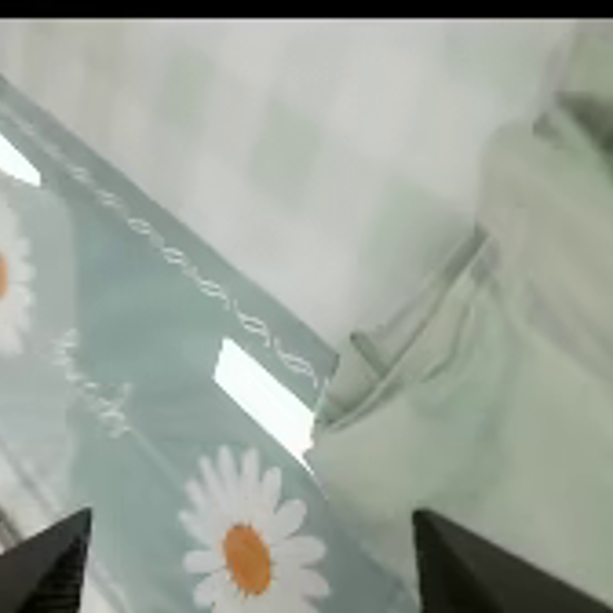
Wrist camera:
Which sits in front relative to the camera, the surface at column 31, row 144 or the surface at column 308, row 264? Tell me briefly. The surface at column 308, row 264, it seems.
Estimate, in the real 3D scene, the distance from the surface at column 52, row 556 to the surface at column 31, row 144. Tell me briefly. Just about 457 mm.
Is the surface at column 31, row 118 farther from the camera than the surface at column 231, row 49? yes
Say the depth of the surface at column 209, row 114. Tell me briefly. Maybe 420 mm.
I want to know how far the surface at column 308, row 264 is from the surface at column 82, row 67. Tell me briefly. My estimate is 224 mm.
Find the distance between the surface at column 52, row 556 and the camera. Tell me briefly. About 160 mm from the camera.
